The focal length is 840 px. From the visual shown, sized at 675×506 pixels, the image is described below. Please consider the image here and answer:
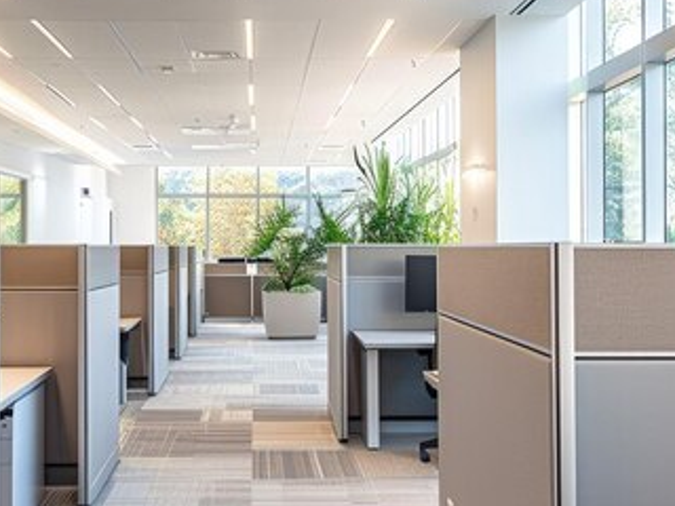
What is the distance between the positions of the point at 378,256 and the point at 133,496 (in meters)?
2.03

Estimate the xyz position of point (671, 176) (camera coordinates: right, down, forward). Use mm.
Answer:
(2065, -474, 5361)

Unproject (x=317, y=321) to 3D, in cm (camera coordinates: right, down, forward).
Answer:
(-24, 79, 961)

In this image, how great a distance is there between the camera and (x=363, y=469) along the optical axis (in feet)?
13.4

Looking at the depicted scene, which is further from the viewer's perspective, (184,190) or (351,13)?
(184,190)

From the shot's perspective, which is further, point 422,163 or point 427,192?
point 422,163

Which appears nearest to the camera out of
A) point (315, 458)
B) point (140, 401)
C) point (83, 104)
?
point (315, 458)

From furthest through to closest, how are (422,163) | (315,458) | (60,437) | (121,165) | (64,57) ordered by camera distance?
(121,165), (422,163), (64,57), (315,458), (60,437)

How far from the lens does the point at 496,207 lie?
21.2 feet

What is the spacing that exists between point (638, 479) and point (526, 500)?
0.21 m

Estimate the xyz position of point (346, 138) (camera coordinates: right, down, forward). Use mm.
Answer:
(127, -1680, 12335)

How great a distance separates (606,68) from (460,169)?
170cm

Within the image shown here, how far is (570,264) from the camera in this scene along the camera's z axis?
4.54 feet

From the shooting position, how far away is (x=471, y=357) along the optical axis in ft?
6.38

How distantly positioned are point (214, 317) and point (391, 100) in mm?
4506

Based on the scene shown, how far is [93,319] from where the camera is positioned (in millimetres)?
3388

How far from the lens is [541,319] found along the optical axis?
144 centimetres

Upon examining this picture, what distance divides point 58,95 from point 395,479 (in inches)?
251

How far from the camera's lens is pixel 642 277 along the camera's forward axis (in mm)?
1403

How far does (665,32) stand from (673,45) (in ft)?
0.35

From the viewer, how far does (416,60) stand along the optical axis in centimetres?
747

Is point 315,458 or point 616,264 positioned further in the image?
point 315,458

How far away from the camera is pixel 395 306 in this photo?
194 inches
